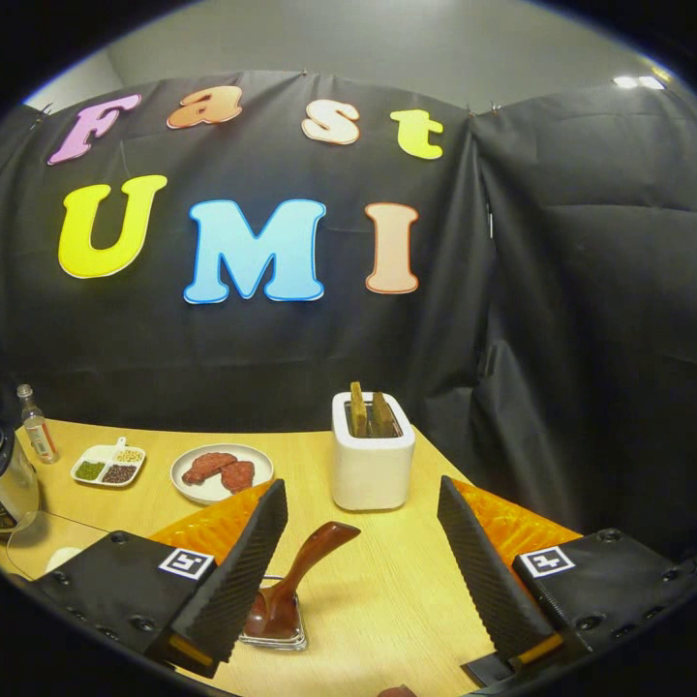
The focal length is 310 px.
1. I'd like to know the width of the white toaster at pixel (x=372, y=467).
roughly 11.1 centimeters
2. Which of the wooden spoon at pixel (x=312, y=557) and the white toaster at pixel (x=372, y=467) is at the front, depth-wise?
the wooden spoon
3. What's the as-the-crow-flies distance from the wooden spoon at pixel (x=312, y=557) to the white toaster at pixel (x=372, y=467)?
roughly 22.3 centimeters
